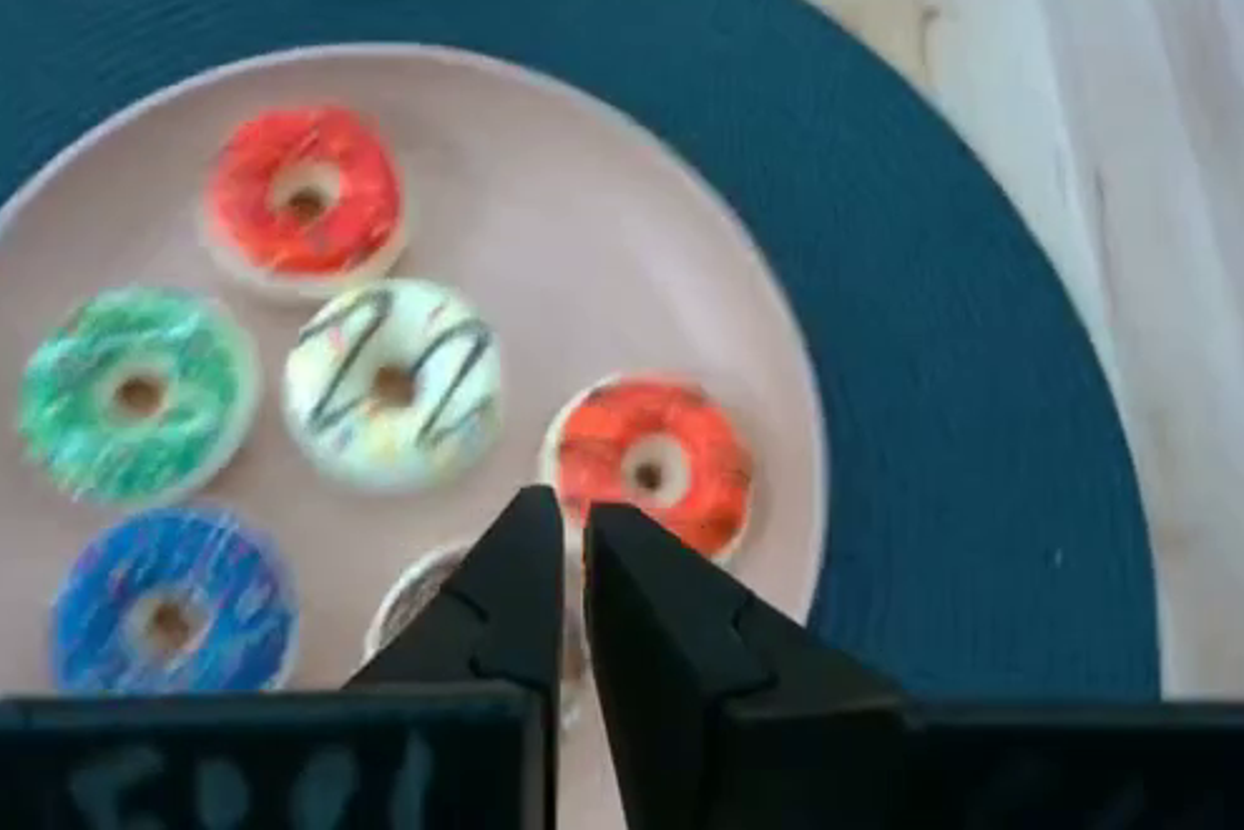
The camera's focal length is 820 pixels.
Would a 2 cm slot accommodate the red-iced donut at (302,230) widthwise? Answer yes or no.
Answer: No.
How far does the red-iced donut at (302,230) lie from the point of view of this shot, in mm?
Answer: Around 185 mm.
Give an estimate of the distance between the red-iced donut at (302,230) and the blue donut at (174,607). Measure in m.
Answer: Around 0.085 m.
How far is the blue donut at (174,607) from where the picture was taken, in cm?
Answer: Around 16.1 cm.
